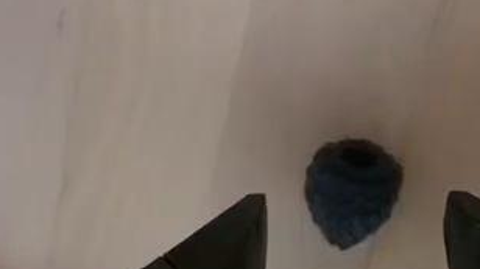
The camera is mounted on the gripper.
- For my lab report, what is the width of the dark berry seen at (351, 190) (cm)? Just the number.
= 2.2
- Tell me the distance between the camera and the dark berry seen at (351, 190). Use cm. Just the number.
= 11.5
